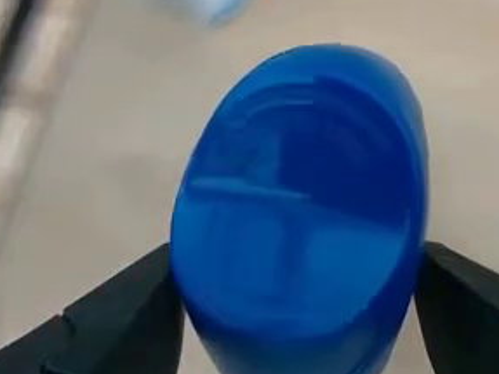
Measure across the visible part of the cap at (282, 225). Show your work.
True size: about 3.9 cm
Endpoints: (175, 208), (422, 249)
Size in the image = sqrt((422 - 175)^2 + (249 - 208)^2) = 250 px
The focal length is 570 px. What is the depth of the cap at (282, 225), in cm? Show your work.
Distance from the camera = focal length * true size / size in the image = 570 * 3.9 / 250 = 8.9 cm
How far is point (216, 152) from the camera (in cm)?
8.8
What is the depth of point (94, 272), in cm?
20.0
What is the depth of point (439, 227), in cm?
17.3
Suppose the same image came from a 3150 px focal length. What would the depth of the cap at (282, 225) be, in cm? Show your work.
Distance from the camera = focal length * true size / size in the image = 3150 * 3.9 / 250 = 49.1 cm
